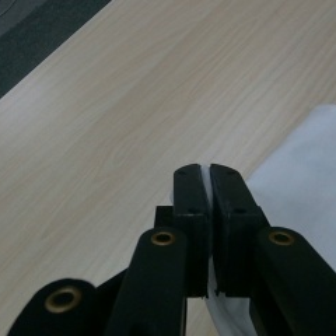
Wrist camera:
Say the depth of the point at (48, 146). I need it in inches. 13.0
Would you say the point at (147, 144) lies more than 7 in from where the camera is? Return a boolean. true
Please tell me the depth of the point at (48, 25) as seen from the camera. I need it in inches. 51.9
Could you figure out which of the point at (72, 75) and the point at (306, 265) is farther away? point at (72, 75)
quick q: the point at (276, 310) under 5 in from the cam? Return a boolean. true
Please tell me the depth of the point at (249, 219) as seen from the camera. I need it in inches. 2.9
I want to know how far the point at (147, 144) is from the point at (249, 219). I need it in inches. 9.7
